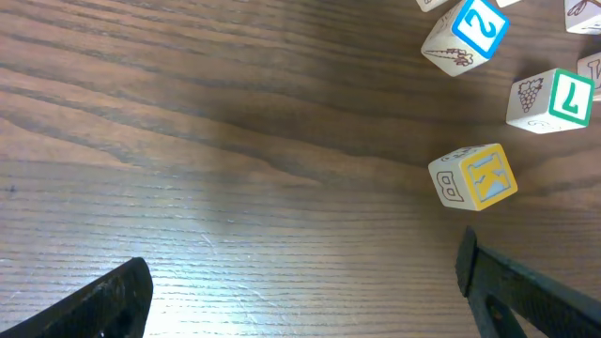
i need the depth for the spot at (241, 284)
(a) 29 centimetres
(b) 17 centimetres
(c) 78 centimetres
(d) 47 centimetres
(b) 17 centimetres
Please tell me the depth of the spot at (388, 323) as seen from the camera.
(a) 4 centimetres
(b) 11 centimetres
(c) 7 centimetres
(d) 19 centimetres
(d) 19 centimetres
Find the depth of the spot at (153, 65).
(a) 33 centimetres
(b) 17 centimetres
(b) 17 centimetres
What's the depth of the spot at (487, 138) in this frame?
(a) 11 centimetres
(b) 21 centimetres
(b) 21 centimetres
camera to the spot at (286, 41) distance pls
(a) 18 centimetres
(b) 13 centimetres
(a) 18 centimetres
